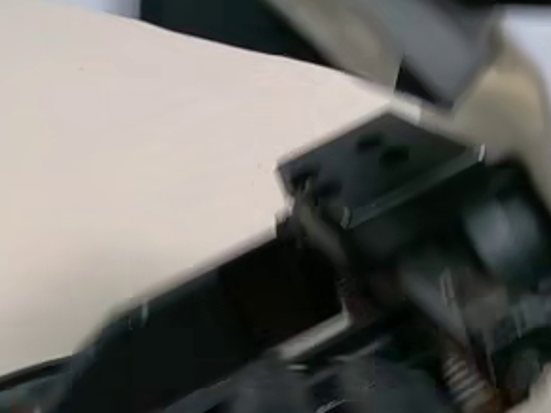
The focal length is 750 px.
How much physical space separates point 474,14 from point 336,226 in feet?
0.135

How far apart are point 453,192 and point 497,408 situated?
38 millimetres

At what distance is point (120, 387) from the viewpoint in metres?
0.158

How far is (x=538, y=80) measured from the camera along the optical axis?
12.5 centimetres

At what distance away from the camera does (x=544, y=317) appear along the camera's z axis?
0.113 meters

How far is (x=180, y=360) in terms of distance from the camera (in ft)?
0.525

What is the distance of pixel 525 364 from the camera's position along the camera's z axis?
112mm

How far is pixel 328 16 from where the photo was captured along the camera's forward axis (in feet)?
0.394

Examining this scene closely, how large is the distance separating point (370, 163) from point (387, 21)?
3.4 centimetres

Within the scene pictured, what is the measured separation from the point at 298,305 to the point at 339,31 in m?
0.064

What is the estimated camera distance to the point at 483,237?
126 millimetres

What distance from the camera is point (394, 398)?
0.084 m

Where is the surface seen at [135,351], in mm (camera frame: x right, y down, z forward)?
(-30, 31, 158)

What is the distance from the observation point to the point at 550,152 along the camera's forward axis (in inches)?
5.22

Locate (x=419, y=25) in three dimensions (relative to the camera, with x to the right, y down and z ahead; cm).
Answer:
(2.1, -2.6, 11.2)

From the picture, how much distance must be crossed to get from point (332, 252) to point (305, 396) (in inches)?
2.20

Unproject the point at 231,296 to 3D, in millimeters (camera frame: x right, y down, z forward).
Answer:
(-9, 20, 162)
